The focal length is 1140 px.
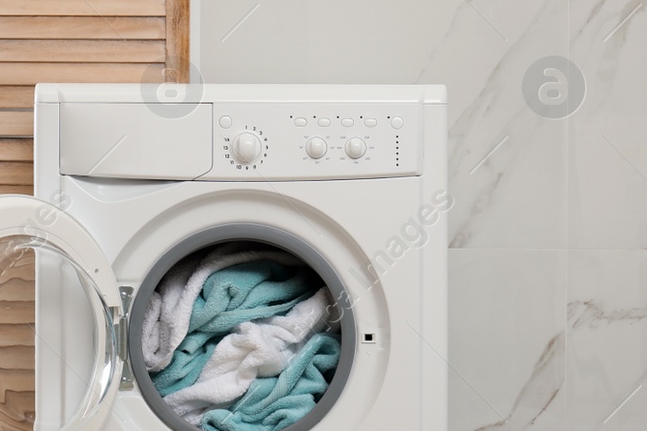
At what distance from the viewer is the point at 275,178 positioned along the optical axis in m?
1.88

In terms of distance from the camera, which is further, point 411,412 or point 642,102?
point 642,102

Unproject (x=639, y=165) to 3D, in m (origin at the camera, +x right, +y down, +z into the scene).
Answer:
(0.62, -0.10, 2.22)

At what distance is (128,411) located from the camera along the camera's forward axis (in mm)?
1848

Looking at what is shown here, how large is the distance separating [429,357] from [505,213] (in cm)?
44

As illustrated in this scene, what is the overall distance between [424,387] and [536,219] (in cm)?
50

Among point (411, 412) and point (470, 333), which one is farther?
point (470, 333)

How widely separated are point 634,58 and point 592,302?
482 millimetres

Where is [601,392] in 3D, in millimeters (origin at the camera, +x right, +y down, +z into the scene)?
(540, 343, 2187)

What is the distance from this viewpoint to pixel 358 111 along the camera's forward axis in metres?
1.91

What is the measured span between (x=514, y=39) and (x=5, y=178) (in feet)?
3.30

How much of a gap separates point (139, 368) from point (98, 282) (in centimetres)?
16

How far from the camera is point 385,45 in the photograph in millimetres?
2230

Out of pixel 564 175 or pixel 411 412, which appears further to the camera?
pixel 564 175

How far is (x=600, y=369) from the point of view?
2.19m

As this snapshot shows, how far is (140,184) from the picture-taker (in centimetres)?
189

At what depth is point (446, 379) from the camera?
188 centimetres

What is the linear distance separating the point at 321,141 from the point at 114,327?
45 centimetres

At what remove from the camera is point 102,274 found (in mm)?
1804

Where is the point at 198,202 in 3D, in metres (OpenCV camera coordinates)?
(-0.21, -0.02, 1.89)

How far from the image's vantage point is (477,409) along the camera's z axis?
2.18 metres
